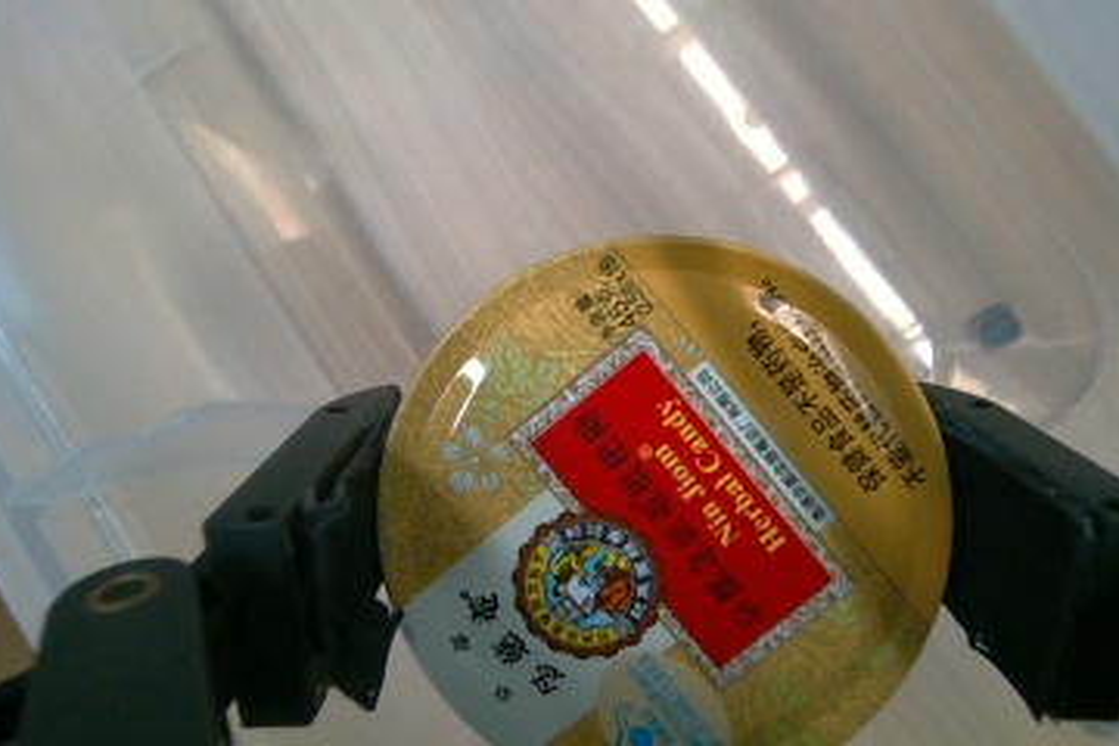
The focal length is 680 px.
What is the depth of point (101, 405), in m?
0.179
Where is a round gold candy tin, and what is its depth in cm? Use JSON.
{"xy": [666, 495], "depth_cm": 7.0}
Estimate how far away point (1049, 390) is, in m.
0.166
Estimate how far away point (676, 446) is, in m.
0.070
